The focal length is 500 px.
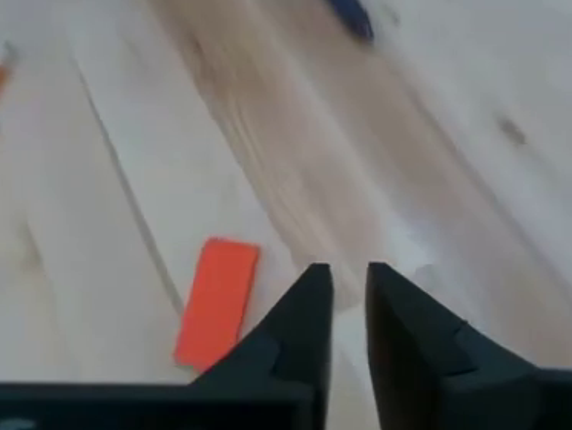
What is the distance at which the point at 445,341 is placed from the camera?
69 millimetres

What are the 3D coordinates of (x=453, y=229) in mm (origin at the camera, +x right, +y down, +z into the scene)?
(63, 5, 187)

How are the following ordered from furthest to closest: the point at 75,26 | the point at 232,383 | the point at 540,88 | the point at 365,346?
the point at 75,26, the point at 540,88, the point at 365,346, the point at 232,383

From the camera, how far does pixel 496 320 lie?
0.174m

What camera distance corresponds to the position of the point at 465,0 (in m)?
0.223

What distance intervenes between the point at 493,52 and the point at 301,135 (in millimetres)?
91

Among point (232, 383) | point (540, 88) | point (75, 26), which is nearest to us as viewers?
point (232, 383)

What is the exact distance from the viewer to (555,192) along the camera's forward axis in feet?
0.613

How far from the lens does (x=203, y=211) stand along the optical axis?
203mm

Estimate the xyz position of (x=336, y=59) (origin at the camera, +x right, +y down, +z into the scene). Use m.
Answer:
(0.023, -0.069, 0.220)

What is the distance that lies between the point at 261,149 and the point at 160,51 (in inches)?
2.90

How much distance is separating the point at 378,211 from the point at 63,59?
6.55 inches

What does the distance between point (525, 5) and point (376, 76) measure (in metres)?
0.076

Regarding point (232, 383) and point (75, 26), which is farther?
point (75, 26)

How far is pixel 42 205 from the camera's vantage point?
0.698ft

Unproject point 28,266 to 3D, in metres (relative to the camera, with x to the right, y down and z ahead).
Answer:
(-0.104, 0.021, 0.204)

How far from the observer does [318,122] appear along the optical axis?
21.0 centimetres

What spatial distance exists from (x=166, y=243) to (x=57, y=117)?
0.084m

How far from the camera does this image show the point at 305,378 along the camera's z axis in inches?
2.38

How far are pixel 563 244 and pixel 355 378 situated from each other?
3.56 inches

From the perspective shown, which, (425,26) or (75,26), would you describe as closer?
(425,26)

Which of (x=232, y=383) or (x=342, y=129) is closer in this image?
(x=232, y=383)

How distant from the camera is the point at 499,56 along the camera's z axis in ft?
0.691
